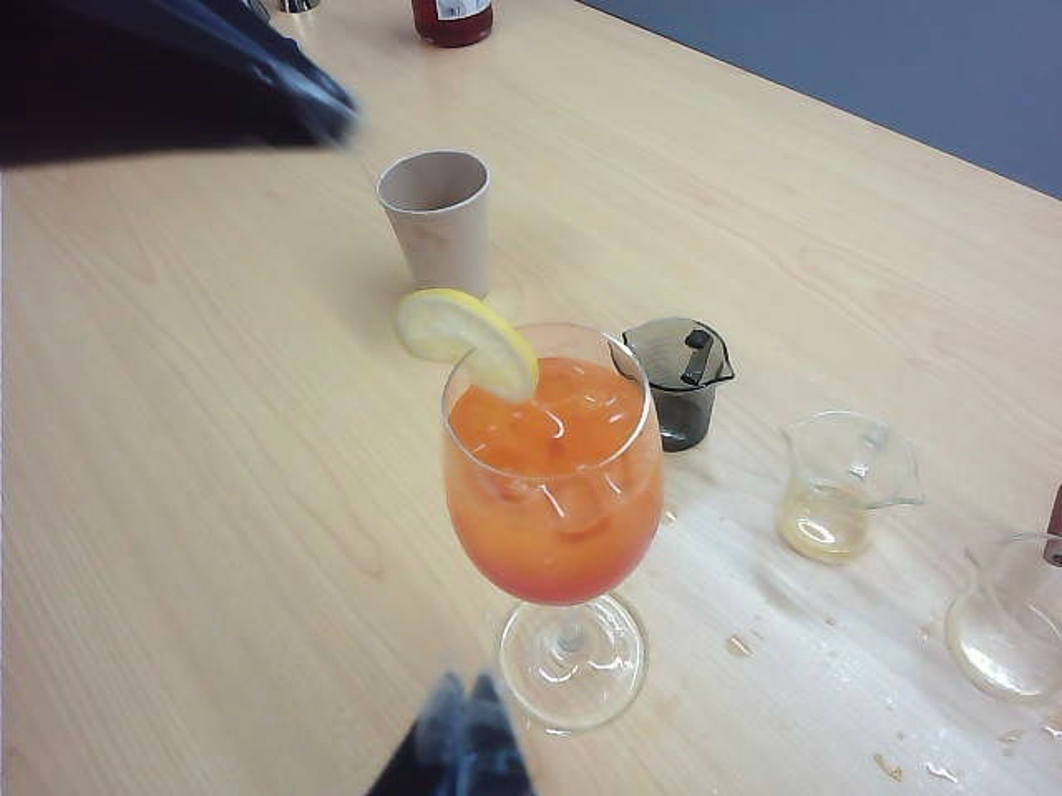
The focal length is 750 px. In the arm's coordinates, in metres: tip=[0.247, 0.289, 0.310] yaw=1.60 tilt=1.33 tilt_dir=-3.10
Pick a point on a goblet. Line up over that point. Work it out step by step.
Goblet: at (556, 480)
Spot straight below the gripper: below the picture
Gap right in the picture ≈ 0.008 m
Gap up in the picture ≈ 0.097 m
Picture right, in the arm's axes = (cos(yaw), sin(yaw)) = (cos(1.60), sin(1.60)) = (-0.029, 1.000)
Picture up, in the arm's axes = (-sin(yaw), cos(yaw)) = (-1.000, -0.029)
Move = gap right × picture right + gap up × picture up = 0.008 × (-0.029, 1.000) + 0.097 × (-1.000, -0.029) = (-0.097, 0.005) m
Target = tip + move = (0.247, 0.289) + (-0.097, 0.005) = (0.150, 0.294) m
Length of the move = √((-0.097)² + 0.005²) = 0.097 m
Lined up before the move (within 0.02 m)? 0.097 ≥ 0.02, so no
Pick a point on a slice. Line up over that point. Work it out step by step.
Slice: at (468, 339)
Spot straight below the gripper: below the picture
Gap right in the picture ≈ -0.020 m
Gap up in the picture ≈ 0.136 m
Picture right, in the arm's axes = (cos(yaw), sin(yaw)) = (cos(1.60), sin(1.60)) = (-0.029, 1.000)
Picture up, in the arm's axes = (-sin(yaw), cos(yaw)) = (-1.000, -0.029)
Move = gap right × picture right + gap up × picture up = -0.020 × (-0.029, 1.000) + 0.136 × (-1.000, -0.029) = (-0.135, -0.024) m
Target = tip + move = (0.247, 0.289) + (-0.135, -0.024) = (0.112, 0.265) m
Length of the move = √((-0.135)² + (-0.024)²) = 0.137 m
Lined up before the move (within 0.02 m)? 0.137 ≥ 0.02, so no
